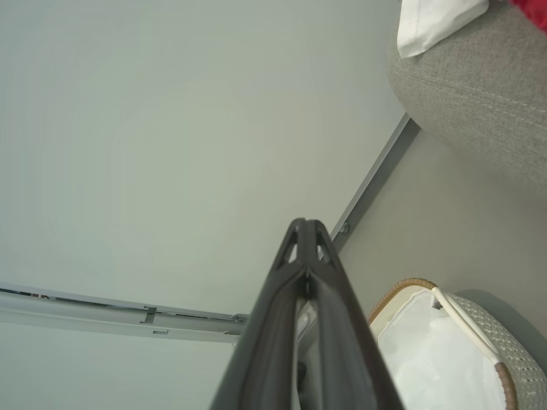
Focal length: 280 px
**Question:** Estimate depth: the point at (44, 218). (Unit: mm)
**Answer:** About 652 mm from the camera.

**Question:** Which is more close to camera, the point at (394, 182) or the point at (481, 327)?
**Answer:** The nearer one is the point at (481, 327).

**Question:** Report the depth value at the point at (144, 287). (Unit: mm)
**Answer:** Roughly 808 mm from the viewpoint.

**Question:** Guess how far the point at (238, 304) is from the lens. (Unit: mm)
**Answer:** Its depth is about 896 mm.

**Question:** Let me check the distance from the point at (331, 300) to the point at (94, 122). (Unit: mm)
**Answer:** Straight line: 637 mm.

